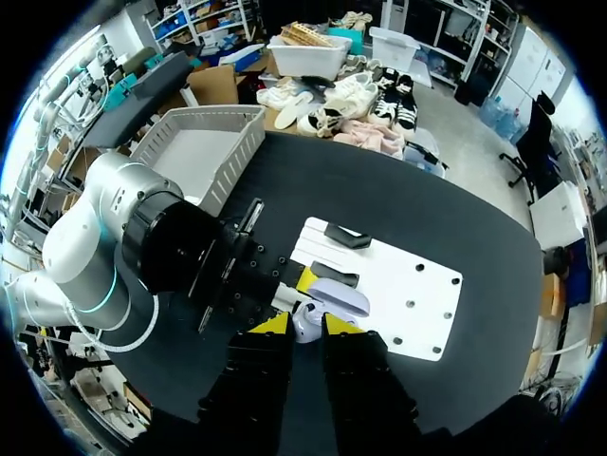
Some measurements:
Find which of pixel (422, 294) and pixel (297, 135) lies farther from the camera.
pixel (297, 135)

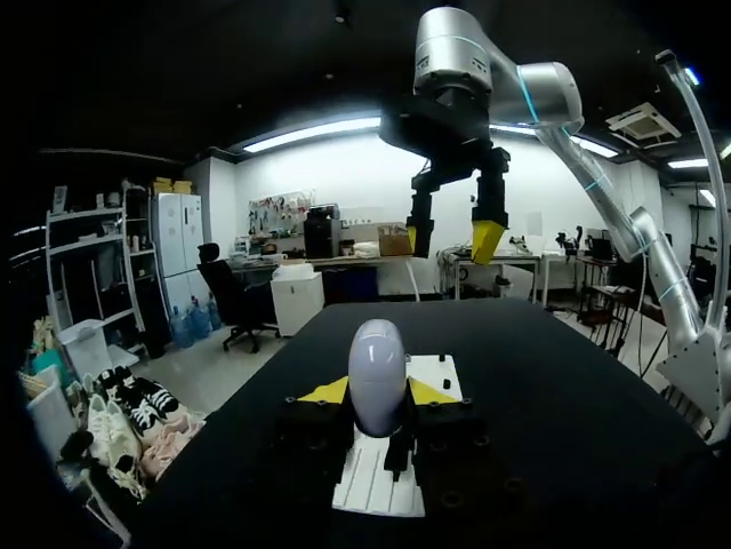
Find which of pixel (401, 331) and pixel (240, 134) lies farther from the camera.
pixel (240, 134)

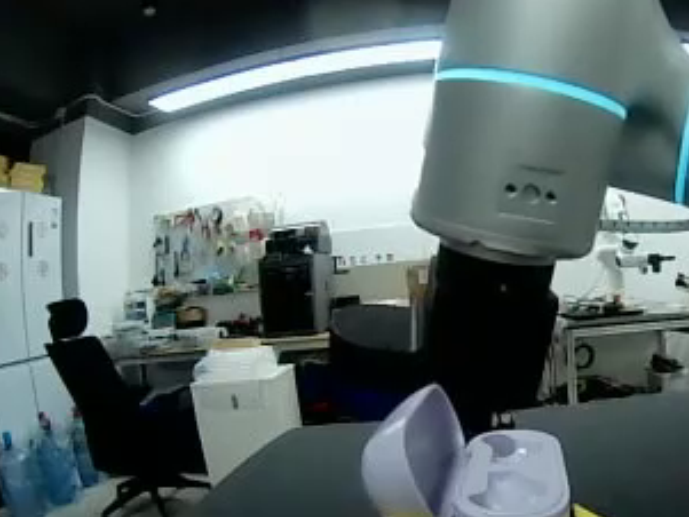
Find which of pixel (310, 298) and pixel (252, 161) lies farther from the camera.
pixel (252, 161)

